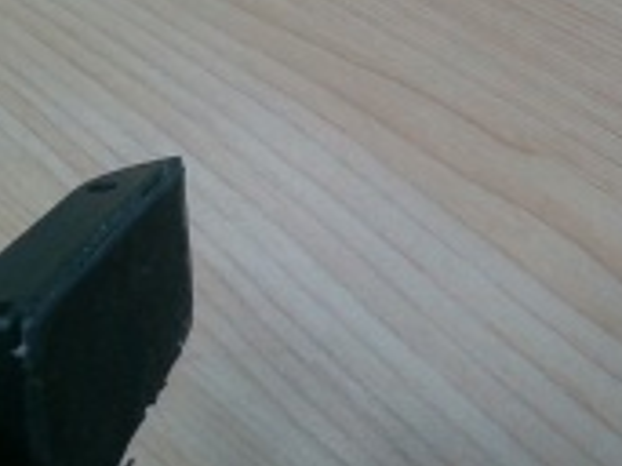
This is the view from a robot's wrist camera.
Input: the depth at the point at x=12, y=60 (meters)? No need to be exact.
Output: Approximately 0.20 m.
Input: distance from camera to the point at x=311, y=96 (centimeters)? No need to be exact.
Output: That's 19 cm.
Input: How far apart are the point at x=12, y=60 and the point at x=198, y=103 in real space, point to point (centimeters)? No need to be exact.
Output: It comes to 5 cm.
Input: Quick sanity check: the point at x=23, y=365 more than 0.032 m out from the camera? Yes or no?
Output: yes
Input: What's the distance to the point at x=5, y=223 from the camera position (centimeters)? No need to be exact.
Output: The depth is 17 cm.
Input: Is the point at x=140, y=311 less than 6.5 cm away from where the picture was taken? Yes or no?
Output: no
